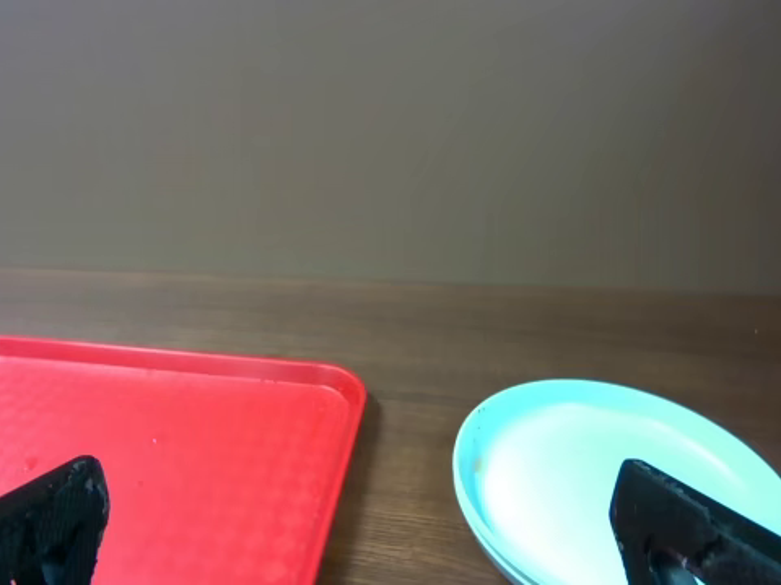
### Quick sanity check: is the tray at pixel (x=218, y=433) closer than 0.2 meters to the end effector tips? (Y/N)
N

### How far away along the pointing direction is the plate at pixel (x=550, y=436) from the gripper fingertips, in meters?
About 0.226 meters

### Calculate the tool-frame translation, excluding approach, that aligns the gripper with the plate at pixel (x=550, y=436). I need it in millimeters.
Right by 134 millimeters and down by 178 millimeters

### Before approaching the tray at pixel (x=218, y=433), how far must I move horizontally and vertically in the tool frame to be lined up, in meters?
Left by 0.107 meters and down by 0.189 meters

